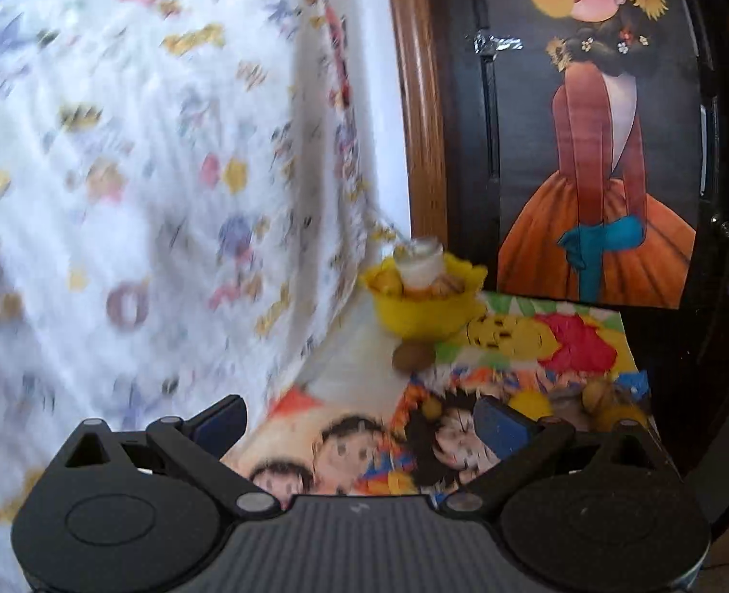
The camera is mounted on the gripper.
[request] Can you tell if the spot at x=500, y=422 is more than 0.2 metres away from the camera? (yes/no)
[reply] no
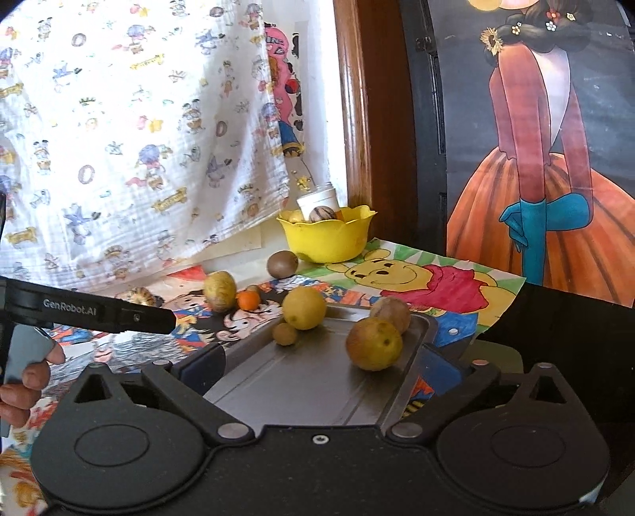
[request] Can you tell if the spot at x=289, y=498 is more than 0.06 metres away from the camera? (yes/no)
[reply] no
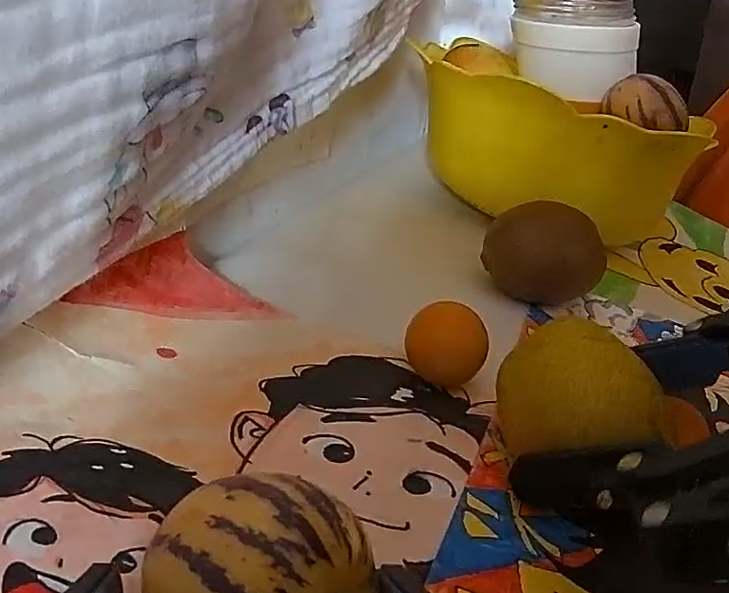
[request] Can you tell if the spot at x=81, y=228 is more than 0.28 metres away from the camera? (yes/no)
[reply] no
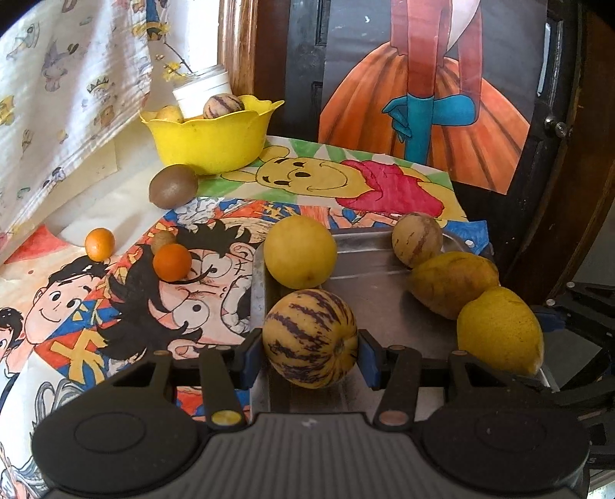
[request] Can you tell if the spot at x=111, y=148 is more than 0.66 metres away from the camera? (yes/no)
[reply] no
